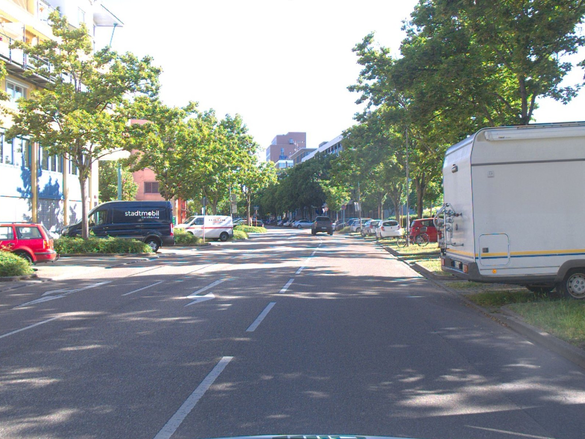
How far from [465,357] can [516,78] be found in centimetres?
580

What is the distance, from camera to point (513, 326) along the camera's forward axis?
874cm

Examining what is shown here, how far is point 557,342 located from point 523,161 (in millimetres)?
3720

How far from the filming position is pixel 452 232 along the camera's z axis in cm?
1074

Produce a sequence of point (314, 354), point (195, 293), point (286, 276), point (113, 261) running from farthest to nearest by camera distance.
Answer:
point (113, 261), point (286, 276), point (195, 293), point (314, 354)

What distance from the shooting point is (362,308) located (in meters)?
10.4

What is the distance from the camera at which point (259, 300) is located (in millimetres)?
11296

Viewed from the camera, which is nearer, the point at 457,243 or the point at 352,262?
the point at 457,243

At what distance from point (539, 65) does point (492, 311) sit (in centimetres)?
415

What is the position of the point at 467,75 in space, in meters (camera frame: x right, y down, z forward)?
(4.09, -3.20, 13.82)

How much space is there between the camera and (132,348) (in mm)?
7193

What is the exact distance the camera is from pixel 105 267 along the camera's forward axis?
20731mm

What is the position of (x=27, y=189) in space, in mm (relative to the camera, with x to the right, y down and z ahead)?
(-15359, -1670, 34036)

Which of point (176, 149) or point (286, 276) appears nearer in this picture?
point (286, 276)

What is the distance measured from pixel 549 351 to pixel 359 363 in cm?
244

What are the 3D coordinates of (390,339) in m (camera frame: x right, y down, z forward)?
(1.26, 1.48, 7.62)

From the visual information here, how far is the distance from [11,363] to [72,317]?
3.31 meters

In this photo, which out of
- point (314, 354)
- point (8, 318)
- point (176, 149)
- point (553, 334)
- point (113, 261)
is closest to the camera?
point (314, 354)

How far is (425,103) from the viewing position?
601 inches

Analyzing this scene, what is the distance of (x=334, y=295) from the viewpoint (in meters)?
12.2

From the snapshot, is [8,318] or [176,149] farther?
[176,149]

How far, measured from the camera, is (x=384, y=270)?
18570mm

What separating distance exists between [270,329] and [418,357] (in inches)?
90.3
